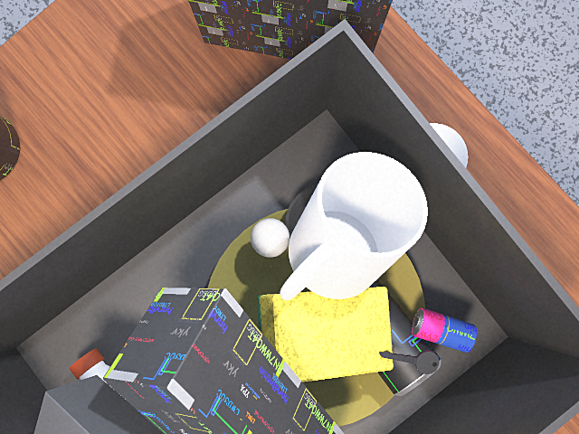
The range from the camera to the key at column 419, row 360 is 54 cm.
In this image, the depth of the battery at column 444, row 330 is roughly 56 cm.
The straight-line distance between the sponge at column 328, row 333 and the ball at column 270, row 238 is 10 cm.
